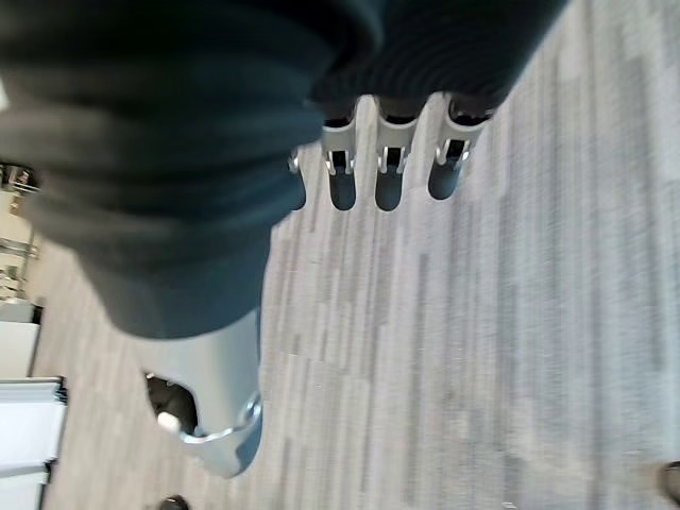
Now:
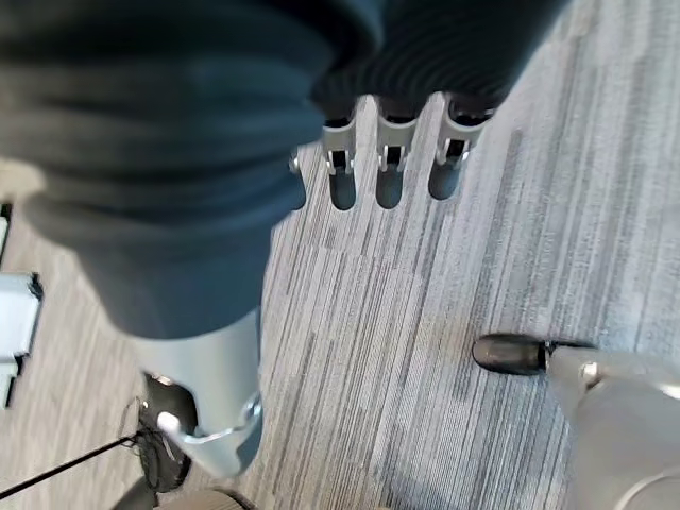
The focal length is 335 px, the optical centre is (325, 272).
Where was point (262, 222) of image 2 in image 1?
on the gripper
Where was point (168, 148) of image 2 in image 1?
on the gripper
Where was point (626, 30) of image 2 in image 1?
[471, 183]
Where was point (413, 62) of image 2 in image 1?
on the gripper
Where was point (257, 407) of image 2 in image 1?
on the gripper
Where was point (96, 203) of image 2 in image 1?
on the gripper
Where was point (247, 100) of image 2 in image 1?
on the gripper
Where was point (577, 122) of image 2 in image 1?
[447, 257]
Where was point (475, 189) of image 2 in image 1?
[384, 312]
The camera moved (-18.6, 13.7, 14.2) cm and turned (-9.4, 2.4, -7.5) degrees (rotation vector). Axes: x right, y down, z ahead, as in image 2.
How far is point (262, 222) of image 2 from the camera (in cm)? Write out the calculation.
Same point in image 1: it moves with the camera, so can't triangulate
Depth ≈ 6.2 cm
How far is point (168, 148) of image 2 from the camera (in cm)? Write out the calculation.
Same point in image 1: it moves with the camera, so can't triangulate
Depth ≈ 4.6 cm
